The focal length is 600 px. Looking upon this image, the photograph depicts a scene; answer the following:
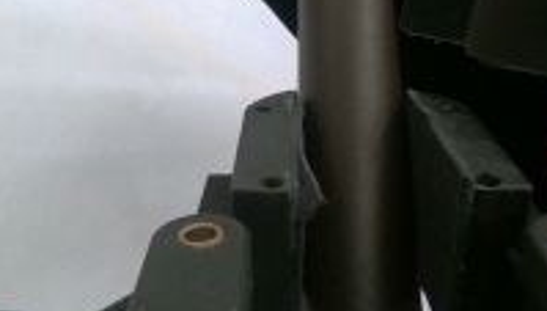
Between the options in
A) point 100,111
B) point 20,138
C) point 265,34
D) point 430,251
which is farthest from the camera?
point 265,34

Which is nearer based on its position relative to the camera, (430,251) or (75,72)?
(430,251)

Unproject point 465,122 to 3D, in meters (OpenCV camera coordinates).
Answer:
(0.028, -0.005, 0.087)

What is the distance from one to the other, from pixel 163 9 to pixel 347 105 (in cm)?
22.7

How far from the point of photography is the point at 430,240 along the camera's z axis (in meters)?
0.08

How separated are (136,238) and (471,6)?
4.72 inches

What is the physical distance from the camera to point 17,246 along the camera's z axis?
15.6cm

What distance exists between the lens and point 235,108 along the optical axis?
0.908 ft

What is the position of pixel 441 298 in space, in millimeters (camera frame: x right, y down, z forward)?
(22, 19, 80)

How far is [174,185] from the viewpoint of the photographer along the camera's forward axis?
21.3 centimetres

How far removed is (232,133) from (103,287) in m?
0.11

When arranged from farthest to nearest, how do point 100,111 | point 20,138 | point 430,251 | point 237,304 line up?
point 100,111, point 20,138, point 430,251, point 237,304

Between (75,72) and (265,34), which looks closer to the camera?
(75,72)

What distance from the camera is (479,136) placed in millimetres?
83

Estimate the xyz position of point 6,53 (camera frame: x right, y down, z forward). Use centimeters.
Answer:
(-9.0, -3.5, 20.4)

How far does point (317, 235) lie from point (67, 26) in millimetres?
184

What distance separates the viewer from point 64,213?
173mm

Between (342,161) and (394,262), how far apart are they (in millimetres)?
17

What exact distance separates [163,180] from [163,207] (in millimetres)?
13

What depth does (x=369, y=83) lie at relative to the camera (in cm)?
9.3

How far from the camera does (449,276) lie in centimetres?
7.7

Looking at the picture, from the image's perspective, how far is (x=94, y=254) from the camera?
0.556 ft

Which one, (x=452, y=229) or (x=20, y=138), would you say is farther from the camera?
(x=20, y=138)
